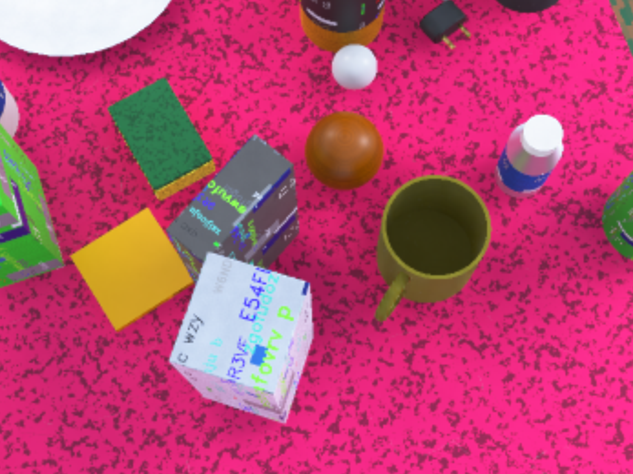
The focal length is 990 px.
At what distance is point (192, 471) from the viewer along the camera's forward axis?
0.800 m

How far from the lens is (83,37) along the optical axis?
0.891m

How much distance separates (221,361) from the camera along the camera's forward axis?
62.7 cm

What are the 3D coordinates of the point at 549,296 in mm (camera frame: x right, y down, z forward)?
(194, 49, 837)

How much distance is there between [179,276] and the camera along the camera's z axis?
2.742 feet

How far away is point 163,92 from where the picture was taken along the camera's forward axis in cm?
85.4

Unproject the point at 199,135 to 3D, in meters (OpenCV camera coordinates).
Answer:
(-0.100, -0.086, 0.844)

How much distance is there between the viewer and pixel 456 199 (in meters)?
0.806

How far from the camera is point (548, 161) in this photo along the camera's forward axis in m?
0.788

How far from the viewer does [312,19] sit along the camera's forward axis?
0.859 metres
